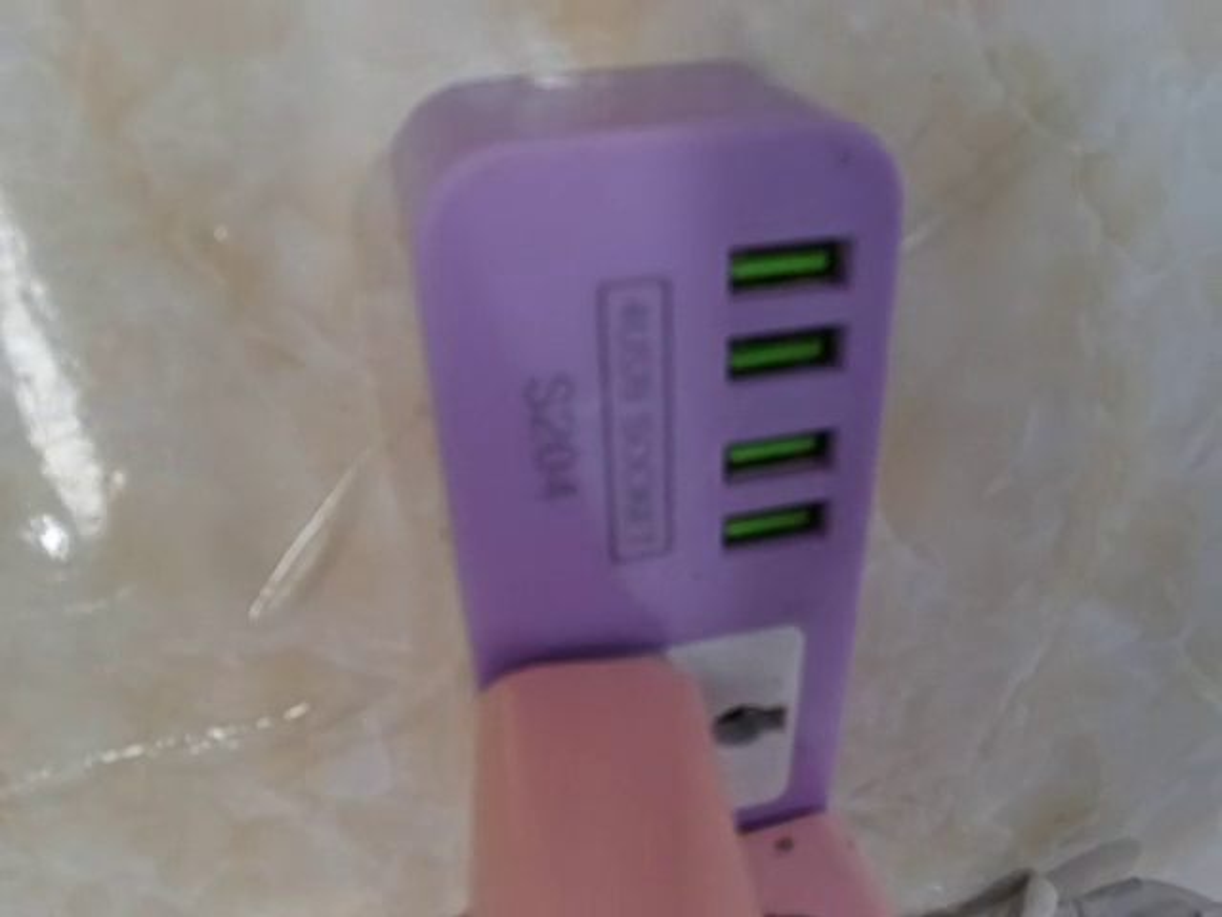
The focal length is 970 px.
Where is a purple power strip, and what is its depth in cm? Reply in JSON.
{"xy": [583, 209], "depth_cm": 8.3}
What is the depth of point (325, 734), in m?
0.15
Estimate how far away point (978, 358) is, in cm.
14.3
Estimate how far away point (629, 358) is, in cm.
9.0
